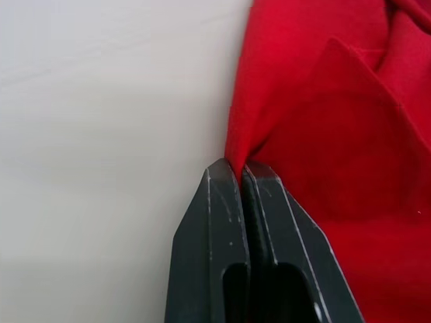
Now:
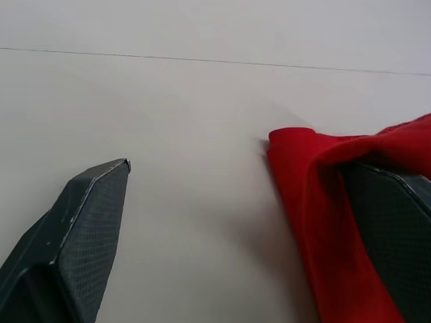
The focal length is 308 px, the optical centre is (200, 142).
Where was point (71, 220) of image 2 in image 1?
on the gripper
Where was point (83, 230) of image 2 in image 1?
on the gripper
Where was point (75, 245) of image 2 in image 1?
on the gripper
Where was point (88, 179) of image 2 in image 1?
on the gripper
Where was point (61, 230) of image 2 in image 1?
on the gripper
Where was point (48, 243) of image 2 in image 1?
on the gripper
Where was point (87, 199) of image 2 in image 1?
on the gripper
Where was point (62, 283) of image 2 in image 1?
on the gripper
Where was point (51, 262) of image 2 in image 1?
on the gripper
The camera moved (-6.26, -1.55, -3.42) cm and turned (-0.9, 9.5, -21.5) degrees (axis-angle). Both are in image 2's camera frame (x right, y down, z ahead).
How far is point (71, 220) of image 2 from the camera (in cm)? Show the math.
Same point in image 1: it moves with the camera, so can't triangulate
Depth by eye: about 6.2 cm
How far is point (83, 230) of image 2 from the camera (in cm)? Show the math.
Same point in image 1: it moves with the camera, so can't triangulate
Depth by eye: about 6.5 cm
